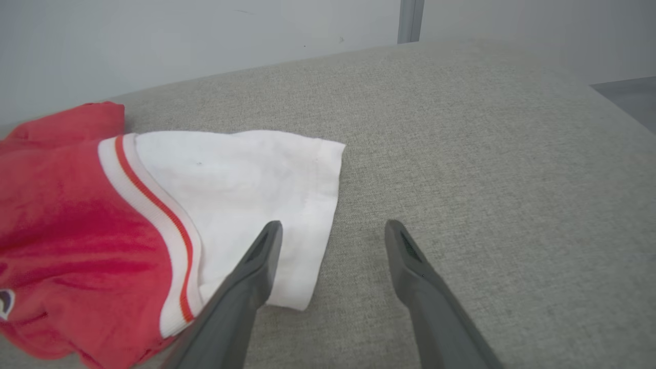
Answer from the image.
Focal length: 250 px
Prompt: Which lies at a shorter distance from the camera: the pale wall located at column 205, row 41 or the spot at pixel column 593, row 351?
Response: the spot at pixel column 593, row 351

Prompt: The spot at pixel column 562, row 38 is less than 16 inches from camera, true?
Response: no

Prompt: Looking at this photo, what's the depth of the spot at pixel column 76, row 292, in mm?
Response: Maybe 107 millimeters.

